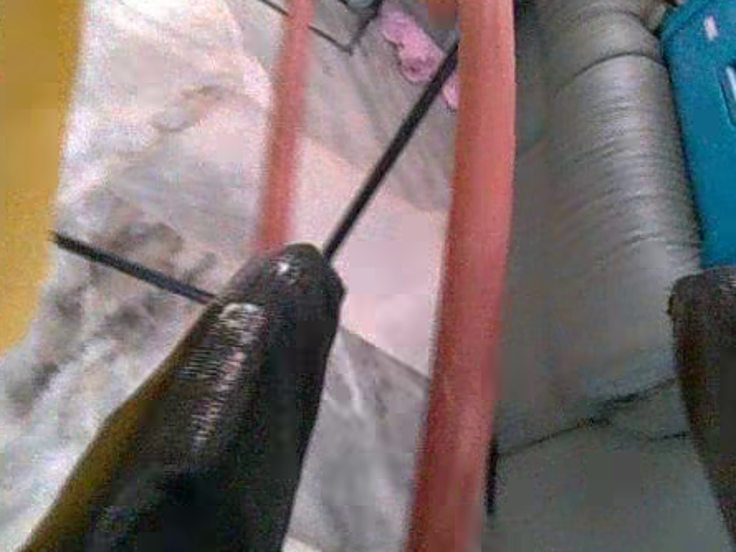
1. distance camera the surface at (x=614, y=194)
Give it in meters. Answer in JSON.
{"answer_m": 0.824}
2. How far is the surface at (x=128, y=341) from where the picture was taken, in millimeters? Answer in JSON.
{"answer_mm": 824}
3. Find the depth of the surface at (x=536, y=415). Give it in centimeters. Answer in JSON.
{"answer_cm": 85.5}
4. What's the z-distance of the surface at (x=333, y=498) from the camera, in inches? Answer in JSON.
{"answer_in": 33.9}
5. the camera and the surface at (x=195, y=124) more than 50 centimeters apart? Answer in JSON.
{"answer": true}
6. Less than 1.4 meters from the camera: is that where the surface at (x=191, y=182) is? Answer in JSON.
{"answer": true}
